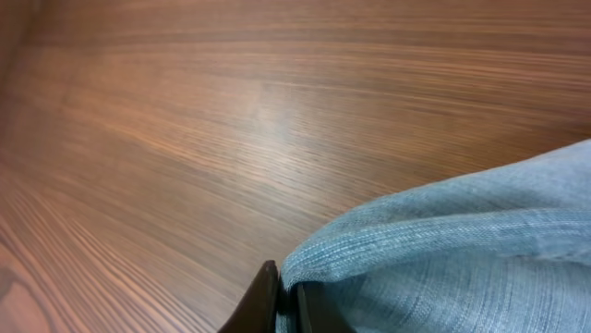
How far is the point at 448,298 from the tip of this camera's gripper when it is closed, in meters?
0.116

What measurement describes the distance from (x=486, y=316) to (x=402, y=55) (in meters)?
0.188

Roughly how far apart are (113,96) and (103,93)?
25mm

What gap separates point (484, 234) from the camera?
163 millimetres

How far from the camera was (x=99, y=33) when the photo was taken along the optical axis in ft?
1.530

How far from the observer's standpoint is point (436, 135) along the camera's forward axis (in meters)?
0.213

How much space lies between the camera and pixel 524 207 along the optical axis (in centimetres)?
16.6

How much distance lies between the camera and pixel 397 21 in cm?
24.8

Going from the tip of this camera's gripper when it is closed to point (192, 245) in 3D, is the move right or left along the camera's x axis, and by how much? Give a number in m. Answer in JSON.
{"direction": "left", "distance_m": 0.095}

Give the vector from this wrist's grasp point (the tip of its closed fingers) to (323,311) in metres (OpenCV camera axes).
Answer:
(0.007, -0.005, -0.033)

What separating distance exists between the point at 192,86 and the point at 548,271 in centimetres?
34.1

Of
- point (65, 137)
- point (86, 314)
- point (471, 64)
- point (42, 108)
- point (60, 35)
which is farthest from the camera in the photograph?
point (60, 35)

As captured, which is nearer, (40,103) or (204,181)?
(204,181)

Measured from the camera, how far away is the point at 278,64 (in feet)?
0.959

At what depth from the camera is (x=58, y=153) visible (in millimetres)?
431

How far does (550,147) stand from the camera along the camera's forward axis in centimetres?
18.2

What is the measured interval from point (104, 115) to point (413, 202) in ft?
1.322

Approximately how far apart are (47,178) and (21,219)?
0.072m

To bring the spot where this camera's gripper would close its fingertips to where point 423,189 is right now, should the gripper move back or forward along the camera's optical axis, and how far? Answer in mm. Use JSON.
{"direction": "forward", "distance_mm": 106}

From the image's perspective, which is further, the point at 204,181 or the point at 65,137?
the point at 65,137

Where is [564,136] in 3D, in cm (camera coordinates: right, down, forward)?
(16.6, -1.8, 18.1)

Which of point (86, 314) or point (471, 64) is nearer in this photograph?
point (471, 64)

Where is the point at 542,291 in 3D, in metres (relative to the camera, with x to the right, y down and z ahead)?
(0.130, 0.066, 0.155)

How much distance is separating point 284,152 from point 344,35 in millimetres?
117

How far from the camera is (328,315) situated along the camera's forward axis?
0.060 meters

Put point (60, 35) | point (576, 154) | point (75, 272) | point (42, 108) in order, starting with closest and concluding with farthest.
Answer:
point (576, 154) < point (75, 272) < point (42, 108) < point (60, 35)

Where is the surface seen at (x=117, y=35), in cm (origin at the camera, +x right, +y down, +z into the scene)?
(-25.9, -19.2, 44.0)
